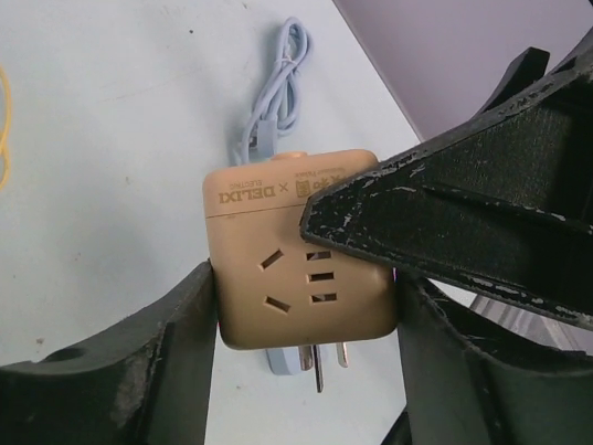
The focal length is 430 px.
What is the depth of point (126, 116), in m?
0.36
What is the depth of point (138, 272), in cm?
32.5
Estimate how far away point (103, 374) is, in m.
0.07
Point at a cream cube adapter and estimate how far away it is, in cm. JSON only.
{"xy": [290, 292], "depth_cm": 13.1}
